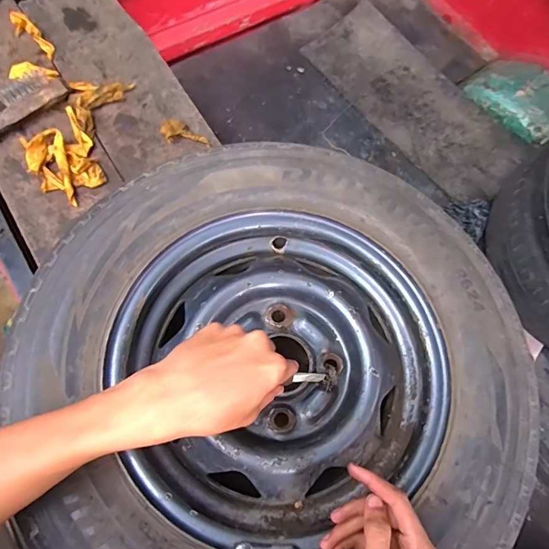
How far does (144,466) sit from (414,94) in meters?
1.171

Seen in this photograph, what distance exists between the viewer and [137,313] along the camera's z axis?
1.396 feet

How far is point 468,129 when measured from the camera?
3.652ft

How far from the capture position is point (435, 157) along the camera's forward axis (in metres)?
1.082

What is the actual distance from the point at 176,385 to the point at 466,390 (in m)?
0.307

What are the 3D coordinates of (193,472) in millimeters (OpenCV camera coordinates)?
(-85, 208, 398)

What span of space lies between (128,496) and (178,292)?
218 mm

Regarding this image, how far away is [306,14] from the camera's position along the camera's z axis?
4.142 ft

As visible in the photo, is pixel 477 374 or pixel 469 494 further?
pixel 477 374

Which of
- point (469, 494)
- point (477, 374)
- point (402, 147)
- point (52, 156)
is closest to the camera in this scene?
point (469, 494)

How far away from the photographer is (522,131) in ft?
3.545

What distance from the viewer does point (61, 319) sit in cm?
39.4

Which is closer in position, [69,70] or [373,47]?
[69,70]

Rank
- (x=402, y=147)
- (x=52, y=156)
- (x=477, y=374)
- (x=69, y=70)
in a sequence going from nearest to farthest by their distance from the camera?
(x=477, y=374) → (x=52, y=156) → (x=69, y=70) → (x=402, y=147)

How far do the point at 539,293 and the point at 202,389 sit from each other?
814 mm

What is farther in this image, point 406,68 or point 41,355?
point 406,68

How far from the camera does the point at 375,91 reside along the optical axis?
3.803 ft

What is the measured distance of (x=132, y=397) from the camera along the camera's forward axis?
10.62 inches

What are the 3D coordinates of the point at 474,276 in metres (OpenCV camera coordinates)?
(0.225, 0.004, 0.450)

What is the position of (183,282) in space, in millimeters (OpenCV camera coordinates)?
(-108, 13, 469)

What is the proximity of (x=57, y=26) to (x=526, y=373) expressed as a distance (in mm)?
915

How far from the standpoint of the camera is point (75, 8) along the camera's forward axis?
763 mm

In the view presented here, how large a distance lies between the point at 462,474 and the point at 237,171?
0.403m
